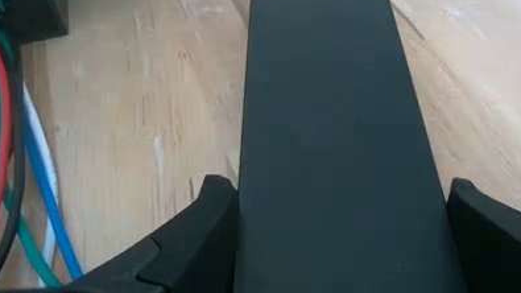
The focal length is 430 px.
- In the wrist camera image, what side-to-side and up-down translation aligns the tool tip with the flat black cover strip at pixel column 331, row 168?
- Move 0.006 m to the left and 0.013 m up.
- In this picture, how far from the camera is the flat black cover strip at pixel column 331, row 168?
- Roughly 0.099 m from the viewpoint.
